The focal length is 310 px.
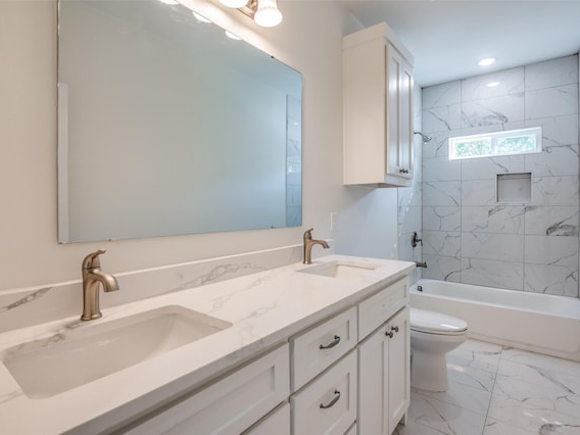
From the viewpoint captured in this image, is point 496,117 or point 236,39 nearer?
point 236,39

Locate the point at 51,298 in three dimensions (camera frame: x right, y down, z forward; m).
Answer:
(-0.63, 0.21, 0.81)

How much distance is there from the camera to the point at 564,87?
2917mm

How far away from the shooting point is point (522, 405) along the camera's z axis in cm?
185

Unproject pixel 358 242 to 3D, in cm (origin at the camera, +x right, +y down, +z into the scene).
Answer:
(52, 19, 230)

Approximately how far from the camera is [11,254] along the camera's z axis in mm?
779

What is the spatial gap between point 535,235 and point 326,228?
2.50m

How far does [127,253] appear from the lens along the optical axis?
1.01 meters

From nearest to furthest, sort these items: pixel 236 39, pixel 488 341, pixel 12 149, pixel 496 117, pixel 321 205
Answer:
pixel 12 149, pixel 236 39, pixel 321 205, pixel 488 341, pixel 496 117

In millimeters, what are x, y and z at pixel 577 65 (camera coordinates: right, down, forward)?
(2699, -1423, 2854)

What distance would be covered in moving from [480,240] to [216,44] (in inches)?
130

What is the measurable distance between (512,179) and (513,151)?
28 centimetres

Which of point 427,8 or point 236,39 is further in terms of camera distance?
point 427,8

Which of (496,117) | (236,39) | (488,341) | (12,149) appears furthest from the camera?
(496,117)

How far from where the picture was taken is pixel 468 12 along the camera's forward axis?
2219mm

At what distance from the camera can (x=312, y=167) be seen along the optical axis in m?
1.85

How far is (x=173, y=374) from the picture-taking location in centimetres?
55

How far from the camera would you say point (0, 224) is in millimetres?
762

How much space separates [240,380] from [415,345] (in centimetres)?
177

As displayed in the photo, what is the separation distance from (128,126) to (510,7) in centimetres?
268

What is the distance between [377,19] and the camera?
7.65ft

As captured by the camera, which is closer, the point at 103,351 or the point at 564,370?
the point at 103,351

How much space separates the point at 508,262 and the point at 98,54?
149 inches
